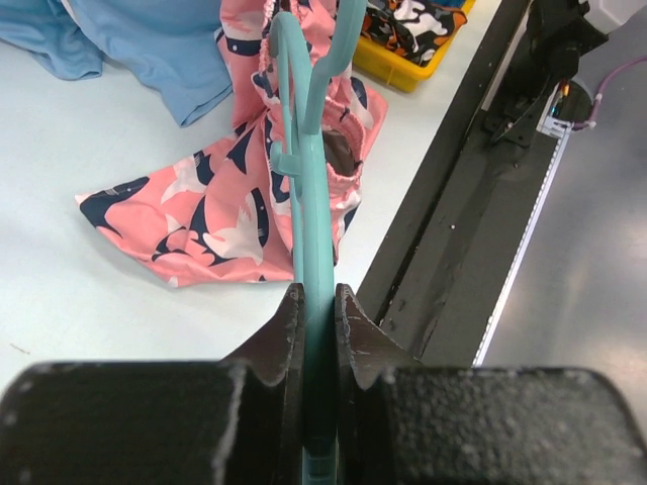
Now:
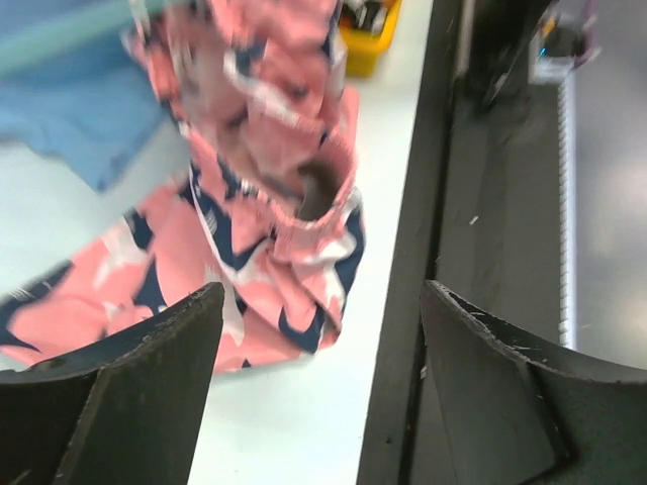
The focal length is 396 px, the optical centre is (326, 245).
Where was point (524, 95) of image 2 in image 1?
[523, 143]
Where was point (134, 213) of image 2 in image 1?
[202, 154]
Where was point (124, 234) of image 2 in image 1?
[191, 168]
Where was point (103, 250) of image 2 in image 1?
[173, 175]
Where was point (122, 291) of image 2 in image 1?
[181, 210]
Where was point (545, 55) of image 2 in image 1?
[553, 113]
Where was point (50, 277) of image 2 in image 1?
[133, 186]
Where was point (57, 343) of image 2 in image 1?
[133, 235]
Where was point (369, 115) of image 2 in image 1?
[399, 125]
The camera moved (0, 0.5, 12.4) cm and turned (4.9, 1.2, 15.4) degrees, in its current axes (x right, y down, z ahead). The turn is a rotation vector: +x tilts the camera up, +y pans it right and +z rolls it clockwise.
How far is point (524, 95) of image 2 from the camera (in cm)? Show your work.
Match in image 1: (523, 143)
Lens distortion: small
With the camera's turn undone = (523, 143) rotated by (-4.9, -1.2, -15.4) degrees = (480, 133)
Disparity in x = 480 − 524 = -44 px
Pixels from centre = 480 − 326 = 154 px
Depth = (focal length × move right − pixels from centre × move ahead) ÷ disparity = (396 × 0 − 154 × 12.4) ÷ (-44) = (0 − 1909.6) ÷ (-44) = -1909.6 ÷ (-44) = 43.4 cm
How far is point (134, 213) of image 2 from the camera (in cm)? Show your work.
Match in image 1: (202, 154)
Lens distortion: small
With the camera's turn undone = (202, 154) rotated by (-4.9, -1.2, -15.4) degrees = (179, 225)
Disparity in x = 179 − 134 = 45 px
Pixels from centre = 179 − 326 = -147 px
Depth = (focal length × move right − pixels from centre × move ahead) ÷ disparity = (396 × 0 − (-147) × 12.4) ÷ 45 = (0 − (-1822.8)) ÷ 45 = 1822.8 ÷ 45 = 40.5 cm
